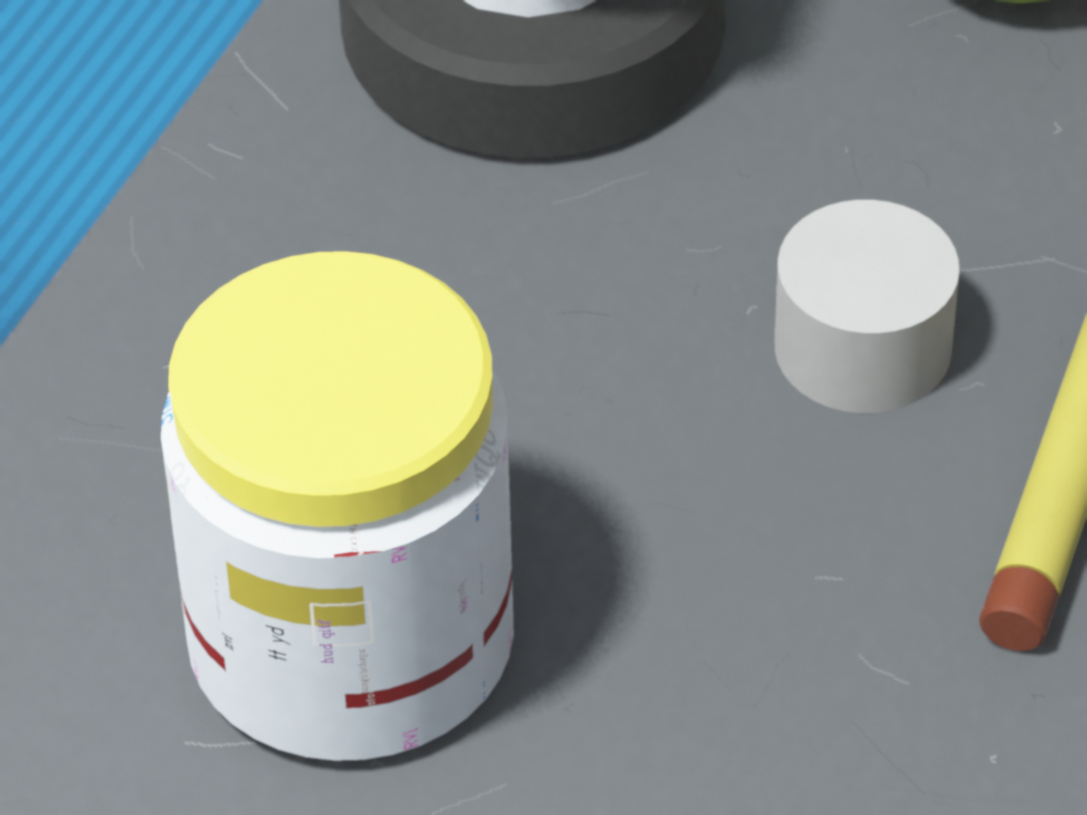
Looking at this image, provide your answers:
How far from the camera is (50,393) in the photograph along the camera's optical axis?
1081 millimetres

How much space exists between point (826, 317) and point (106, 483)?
185mm

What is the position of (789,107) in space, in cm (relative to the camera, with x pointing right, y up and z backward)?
(6.6, 8.1, -114.5)

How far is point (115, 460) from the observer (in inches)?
41.99

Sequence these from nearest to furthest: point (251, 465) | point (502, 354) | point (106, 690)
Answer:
point (251, 465)
point (106, 690)
point (502, 354)

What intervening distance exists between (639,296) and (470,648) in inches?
5.80

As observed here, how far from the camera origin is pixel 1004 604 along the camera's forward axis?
101.3 centimetres

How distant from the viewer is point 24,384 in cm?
108.4

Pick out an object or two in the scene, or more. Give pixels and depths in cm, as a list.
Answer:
- cylinder [865,306]: 105.6 cm

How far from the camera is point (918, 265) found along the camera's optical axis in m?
1.06

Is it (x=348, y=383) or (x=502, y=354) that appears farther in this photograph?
(x=502, y=354)

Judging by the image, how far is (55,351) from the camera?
1.09 m

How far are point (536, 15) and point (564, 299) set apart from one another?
0.08 metres

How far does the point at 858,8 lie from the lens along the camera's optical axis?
116.9cm

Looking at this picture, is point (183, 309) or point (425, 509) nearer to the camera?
point (425, 509)

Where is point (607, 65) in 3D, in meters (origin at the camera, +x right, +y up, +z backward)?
(0.017, 0.090, -1.110)

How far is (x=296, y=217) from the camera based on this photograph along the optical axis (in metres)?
1.12
